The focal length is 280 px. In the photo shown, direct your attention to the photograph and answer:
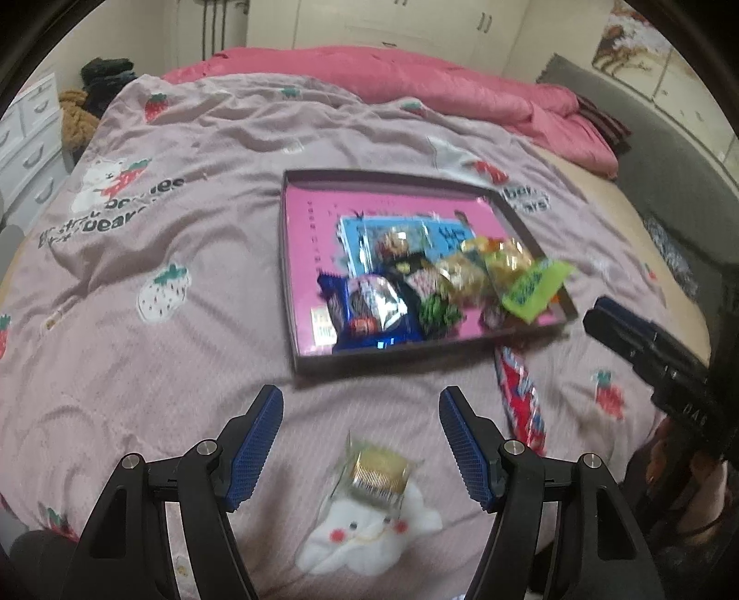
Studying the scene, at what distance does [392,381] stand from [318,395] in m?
0.056

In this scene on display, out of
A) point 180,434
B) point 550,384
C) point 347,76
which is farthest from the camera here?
point 347,76

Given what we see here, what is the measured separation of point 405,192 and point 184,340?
0.303 m

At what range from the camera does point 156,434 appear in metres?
0.148

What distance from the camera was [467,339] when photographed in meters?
0.205

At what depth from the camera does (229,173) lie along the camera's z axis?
0.971 feet

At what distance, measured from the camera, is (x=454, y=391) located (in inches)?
4.23

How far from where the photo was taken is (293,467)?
0.161 metres

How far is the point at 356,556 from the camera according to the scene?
13.6 centimetres

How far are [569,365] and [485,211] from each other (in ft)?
0.785

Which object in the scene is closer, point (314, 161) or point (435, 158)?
point (314, 161)

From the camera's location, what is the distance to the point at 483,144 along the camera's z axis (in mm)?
473

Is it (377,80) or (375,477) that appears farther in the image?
(377,80)

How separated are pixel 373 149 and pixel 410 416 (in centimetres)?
38.1

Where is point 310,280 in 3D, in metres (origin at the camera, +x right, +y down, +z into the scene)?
(-0.046, -0.030, 0.242)

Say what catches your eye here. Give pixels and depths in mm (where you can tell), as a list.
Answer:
- shallow rectangular tray (295, 258): 251 mm
- long red snack stick (519, 396): 209 mm
- small clear-wrapped cookie (377, 470)

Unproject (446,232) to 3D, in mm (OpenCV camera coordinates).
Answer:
(98, -100, 320)

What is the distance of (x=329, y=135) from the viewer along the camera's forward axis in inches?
14.89
